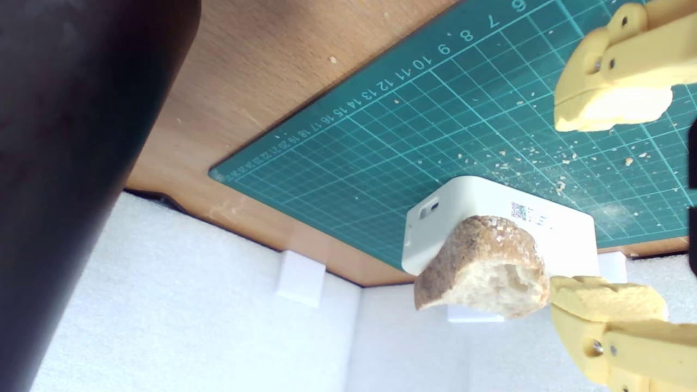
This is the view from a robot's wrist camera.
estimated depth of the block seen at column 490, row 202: 12.9 inches
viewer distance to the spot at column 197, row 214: 21.2 inches
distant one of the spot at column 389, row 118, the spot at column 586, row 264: the spot at column 586, row 264
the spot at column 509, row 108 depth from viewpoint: 10.2 inches
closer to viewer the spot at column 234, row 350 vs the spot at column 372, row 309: the spot at column 234, row 350
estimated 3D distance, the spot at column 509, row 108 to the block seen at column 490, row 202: 3.6 inches
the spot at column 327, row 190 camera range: 16.0 inches
